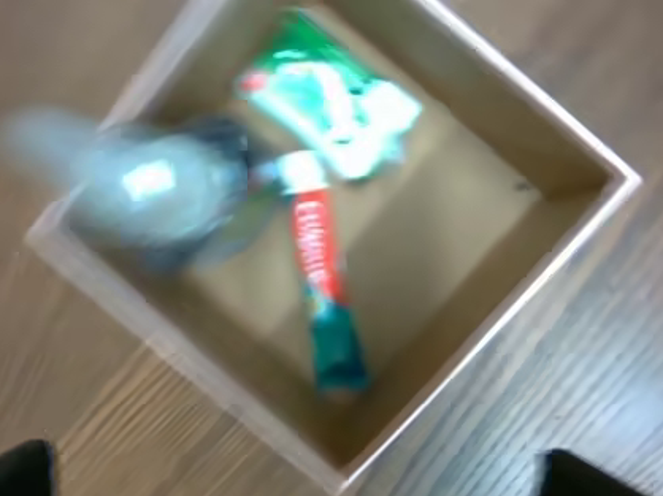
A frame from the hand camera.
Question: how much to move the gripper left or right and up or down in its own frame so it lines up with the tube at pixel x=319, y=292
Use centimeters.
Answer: 1.2 to the right / 7.0 down

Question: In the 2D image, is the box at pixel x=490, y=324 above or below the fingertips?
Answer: above

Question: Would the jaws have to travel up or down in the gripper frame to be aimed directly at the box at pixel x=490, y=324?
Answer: down

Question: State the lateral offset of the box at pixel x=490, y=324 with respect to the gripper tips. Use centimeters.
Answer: 8.2 to the right

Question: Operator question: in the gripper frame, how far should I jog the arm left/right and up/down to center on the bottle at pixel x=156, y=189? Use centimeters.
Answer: 4.6 to the left / 2.7 up

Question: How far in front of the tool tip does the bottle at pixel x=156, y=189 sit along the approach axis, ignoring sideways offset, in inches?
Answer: 3.6

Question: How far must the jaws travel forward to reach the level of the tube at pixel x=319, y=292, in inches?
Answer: 8.3

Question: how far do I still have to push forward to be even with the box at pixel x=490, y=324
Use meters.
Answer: 0.120

